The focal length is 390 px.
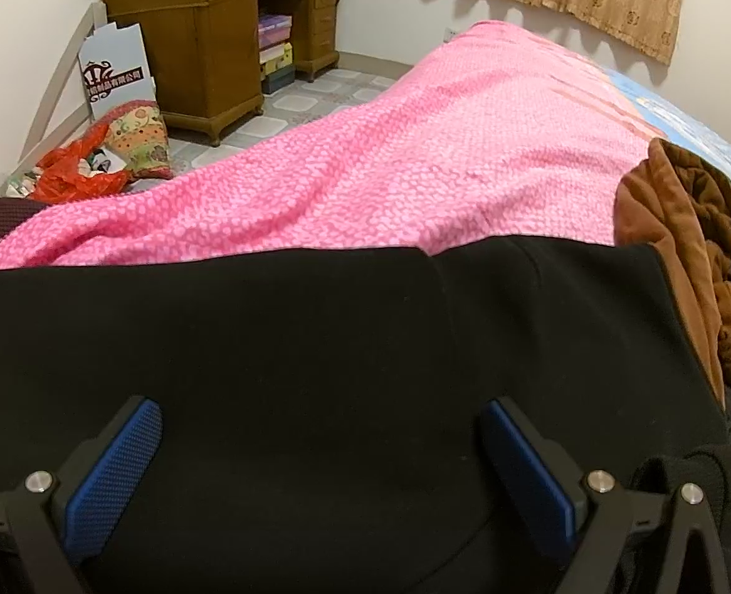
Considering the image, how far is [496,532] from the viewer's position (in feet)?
0.293

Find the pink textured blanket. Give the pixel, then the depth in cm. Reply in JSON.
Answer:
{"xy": [392, 177], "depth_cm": 24.1}

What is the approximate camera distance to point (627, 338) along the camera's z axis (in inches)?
5.62

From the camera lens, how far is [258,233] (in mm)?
197

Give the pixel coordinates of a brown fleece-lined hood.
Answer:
(676, 234)

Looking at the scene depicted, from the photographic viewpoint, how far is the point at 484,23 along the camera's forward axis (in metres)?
0.854

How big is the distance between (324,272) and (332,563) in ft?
0.317

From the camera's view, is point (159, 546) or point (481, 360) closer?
point (159, 546)

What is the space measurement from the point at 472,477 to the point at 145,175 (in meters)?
1.368

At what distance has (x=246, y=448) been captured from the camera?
10.3 cm

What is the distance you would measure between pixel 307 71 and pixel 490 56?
143.8 centimetres

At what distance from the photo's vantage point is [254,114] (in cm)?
146.9

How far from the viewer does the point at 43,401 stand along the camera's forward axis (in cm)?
9.8

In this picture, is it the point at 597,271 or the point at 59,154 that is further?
the point at 59,154

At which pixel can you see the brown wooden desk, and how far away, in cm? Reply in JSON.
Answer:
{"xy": [217, 33], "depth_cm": 101.4}

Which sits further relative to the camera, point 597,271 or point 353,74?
point 353,74

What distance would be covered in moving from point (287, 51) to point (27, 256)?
1.796 metres

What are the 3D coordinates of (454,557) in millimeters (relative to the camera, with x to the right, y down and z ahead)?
(26, 70, 85)

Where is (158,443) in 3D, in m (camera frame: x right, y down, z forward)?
(-0.063, 0.046, 0.100)

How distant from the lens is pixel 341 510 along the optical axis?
0.092m
